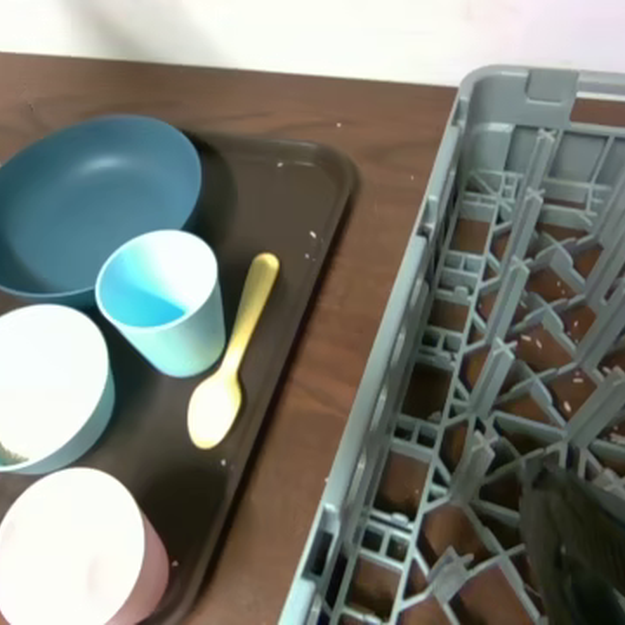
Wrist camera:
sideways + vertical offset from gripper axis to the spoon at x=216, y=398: left by 1.3 centimetres, down by 14.2 centimetres
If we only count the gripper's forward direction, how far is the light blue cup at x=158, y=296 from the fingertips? 29.0 centimetres
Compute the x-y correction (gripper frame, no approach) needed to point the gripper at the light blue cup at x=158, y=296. left by 5.3 centimetres, down by 8.3 centimetres
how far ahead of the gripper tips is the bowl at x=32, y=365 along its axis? 28.7 centimetres
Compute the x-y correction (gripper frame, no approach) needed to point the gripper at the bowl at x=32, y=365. left by 14.9 centimetres, down by 13.8 centimetres
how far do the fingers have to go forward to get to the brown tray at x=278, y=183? 42.5 centimetres
